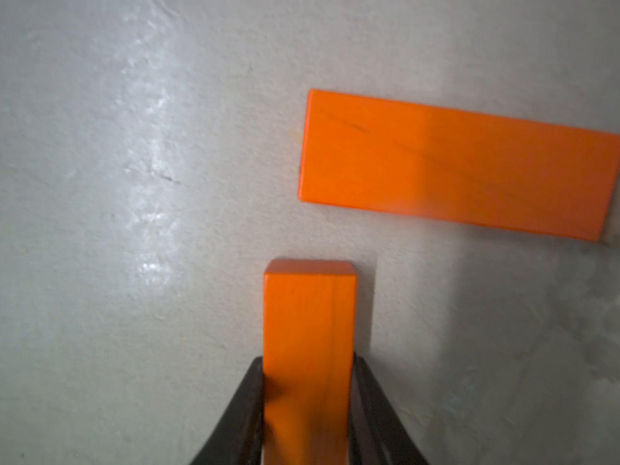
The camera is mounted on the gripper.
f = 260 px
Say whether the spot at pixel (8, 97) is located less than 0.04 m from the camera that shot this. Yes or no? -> No
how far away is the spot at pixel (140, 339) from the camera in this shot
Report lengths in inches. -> 3.9 in
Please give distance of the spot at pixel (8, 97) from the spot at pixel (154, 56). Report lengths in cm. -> 5.2 cm
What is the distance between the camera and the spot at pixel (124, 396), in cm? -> 10.2 cm
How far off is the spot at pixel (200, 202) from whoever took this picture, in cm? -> 9.1 cm
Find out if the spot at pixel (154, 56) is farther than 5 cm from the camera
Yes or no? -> Yes
